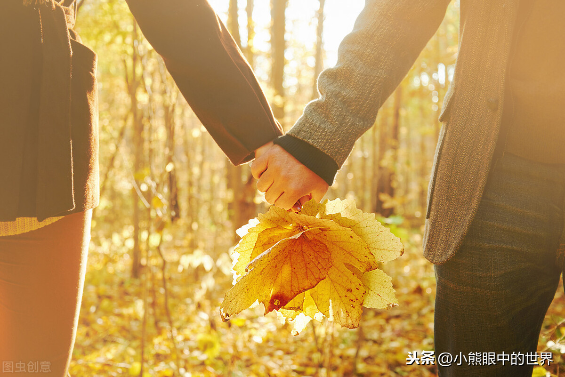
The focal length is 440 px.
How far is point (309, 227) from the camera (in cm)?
40.1
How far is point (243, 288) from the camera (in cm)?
39.9
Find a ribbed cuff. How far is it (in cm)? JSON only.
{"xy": [310, 156], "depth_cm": 55.5}
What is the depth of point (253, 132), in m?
0.629
